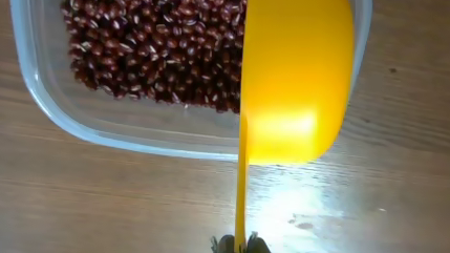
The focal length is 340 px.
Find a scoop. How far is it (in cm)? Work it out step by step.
Location: (299, 24)
Edges: (241, 106), (344, 113)
Size in pixels = √((344 - 241)² + (113 - 106)²) = 103 px
Actual size ≈ 3.2 cm
Depth = focal length × actual size / size in pixels = 340 × 3.2 / 103 = 10.6 cm
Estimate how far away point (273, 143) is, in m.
0.105
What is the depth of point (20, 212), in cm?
28.0
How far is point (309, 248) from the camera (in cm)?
32.1
